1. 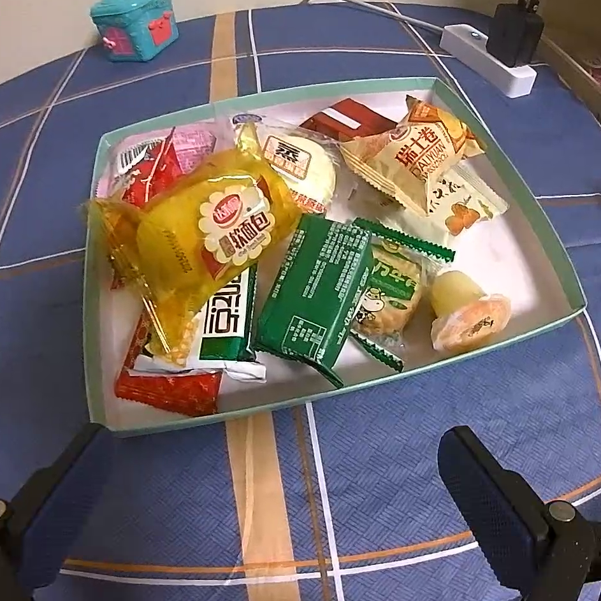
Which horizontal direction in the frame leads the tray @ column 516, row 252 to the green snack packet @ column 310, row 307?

left

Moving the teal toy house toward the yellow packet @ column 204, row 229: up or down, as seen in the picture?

down

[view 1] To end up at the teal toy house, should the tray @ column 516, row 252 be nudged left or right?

left

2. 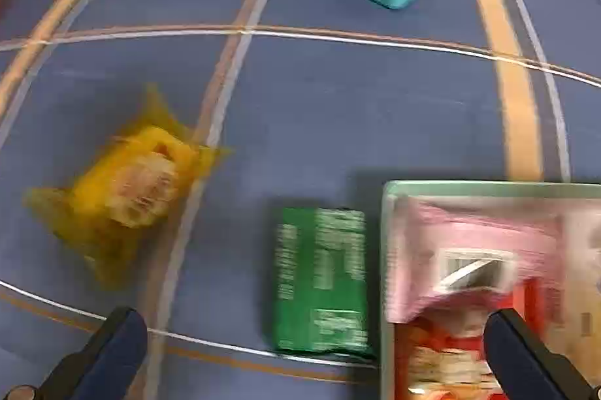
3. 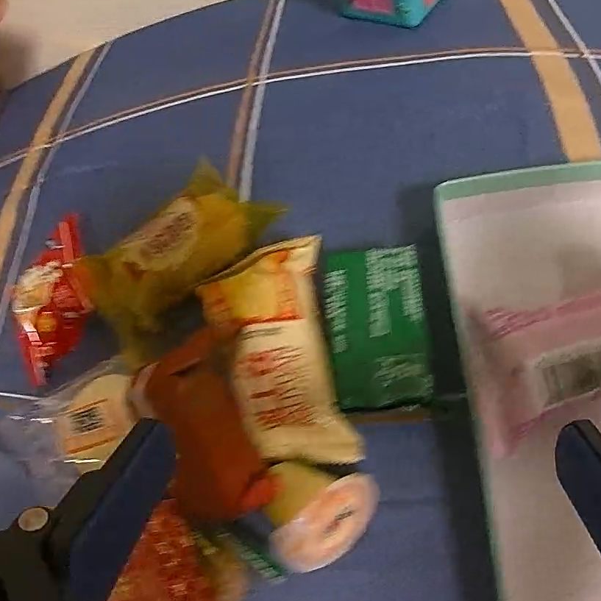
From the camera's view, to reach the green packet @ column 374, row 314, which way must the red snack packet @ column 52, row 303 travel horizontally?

right

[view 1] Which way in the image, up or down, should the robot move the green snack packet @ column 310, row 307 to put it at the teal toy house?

up

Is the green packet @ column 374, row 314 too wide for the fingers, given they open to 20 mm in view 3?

yes

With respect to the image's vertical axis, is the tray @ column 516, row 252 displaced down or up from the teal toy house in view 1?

down

